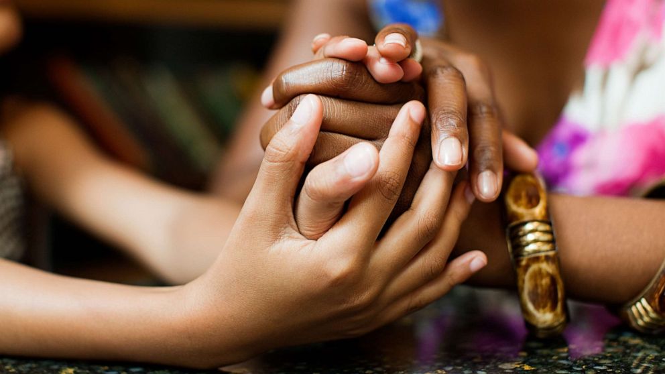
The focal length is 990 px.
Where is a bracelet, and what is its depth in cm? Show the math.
Position in the image: (534, 257)
Opposite edges: (521, 175), (548, 337)
Apparent size = sqrt((548 - 521)^2 + (337 - 175)^2) = 164 px
Actual size: about 7.2 cm
Depth = focal length * actual size / apparent size = 990 * 7.2 / 164 = 43.5 cm
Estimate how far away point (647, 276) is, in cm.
45.7
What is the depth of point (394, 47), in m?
0.424
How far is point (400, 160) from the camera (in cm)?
41.2
